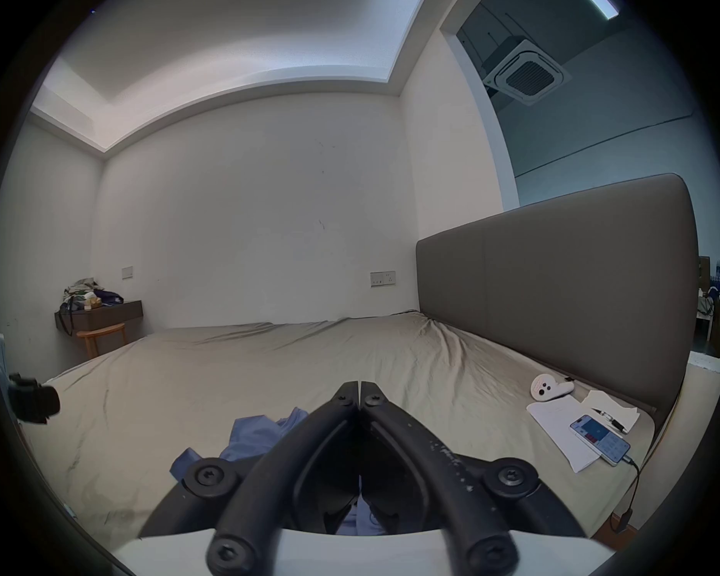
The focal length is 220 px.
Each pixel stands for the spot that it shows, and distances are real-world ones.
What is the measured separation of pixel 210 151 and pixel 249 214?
0.714 meters

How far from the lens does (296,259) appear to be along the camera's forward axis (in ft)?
4.643

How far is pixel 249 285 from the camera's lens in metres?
1.377

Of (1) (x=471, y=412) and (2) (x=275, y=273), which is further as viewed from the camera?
(2) (x=275, y=273)

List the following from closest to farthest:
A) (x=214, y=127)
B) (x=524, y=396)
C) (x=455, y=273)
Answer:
(x=524, y=396) < (x=455, y=273) < (x=214, y=127)

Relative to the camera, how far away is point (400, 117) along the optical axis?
1.447 m

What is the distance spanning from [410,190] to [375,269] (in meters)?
0.662

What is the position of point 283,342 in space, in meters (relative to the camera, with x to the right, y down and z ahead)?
(-0.378, 0.268, 1.012)

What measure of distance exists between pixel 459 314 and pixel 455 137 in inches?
36.16

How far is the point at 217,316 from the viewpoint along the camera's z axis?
135.4 cm

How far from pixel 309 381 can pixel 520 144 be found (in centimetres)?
647.3

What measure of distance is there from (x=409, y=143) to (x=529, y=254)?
136.4cm

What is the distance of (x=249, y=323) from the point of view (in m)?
1.394

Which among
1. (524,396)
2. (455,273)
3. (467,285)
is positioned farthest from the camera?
(455,273)

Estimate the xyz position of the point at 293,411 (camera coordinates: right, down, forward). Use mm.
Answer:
(-161, 295, 457)

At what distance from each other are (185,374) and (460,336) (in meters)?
1.148

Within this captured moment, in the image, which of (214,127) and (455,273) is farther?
(214,127)

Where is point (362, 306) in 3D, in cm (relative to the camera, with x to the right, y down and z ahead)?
(1.4, 12.7, 150.1)

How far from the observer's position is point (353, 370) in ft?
2.257

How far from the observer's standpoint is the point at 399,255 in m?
1.514

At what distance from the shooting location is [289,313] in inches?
56.37

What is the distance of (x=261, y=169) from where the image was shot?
4.359 ft
